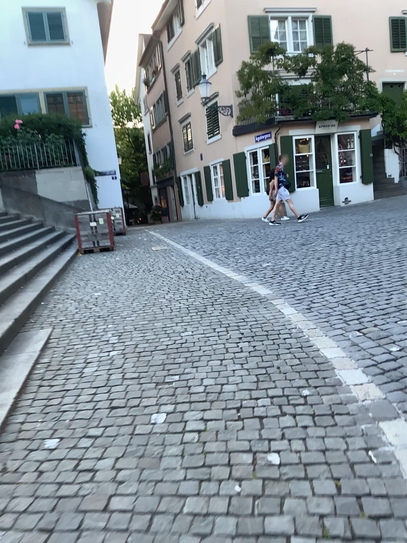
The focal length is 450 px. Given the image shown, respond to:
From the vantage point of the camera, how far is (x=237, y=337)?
3.84 m

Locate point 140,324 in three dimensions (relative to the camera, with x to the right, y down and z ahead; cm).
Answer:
(-62, 58, 443)

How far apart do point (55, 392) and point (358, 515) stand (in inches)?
80.8

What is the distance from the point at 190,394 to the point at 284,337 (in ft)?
3.93

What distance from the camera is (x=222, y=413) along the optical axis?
257cm

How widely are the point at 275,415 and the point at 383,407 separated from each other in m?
0.60

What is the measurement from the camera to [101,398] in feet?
9.44

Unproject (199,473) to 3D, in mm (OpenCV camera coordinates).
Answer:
(-15, 949, 2053)

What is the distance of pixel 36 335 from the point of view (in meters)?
4.28

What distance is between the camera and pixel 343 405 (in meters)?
2.55

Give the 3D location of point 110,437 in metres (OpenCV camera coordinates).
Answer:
(-0.50, 0.92, 2.42)

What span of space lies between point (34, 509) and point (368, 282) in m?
4.09

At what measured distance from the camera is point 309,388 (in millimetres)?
2789

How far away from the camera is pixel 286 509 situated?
1.79m

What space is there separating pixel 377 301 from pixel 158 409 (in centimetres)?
262

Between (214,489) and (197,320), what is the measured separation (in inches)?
99.3

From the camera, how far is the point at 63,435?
8.13ft

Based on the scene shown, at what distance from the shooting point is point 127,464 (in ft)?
7.08
